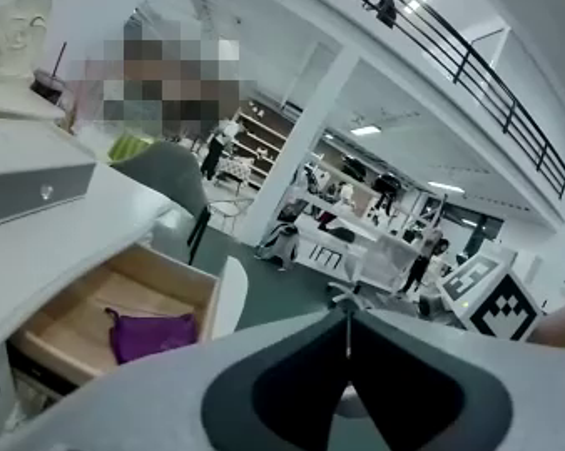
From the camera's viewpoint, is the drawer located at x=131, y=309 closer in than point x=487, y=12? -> yes
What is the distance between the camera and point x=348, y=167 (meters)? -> 3.014
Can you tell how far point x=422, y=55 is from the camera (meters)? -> 2.257
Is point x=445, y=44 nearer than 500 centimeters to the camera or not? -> yes
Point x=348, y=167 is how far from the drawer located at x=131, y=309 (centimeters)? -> 291.6
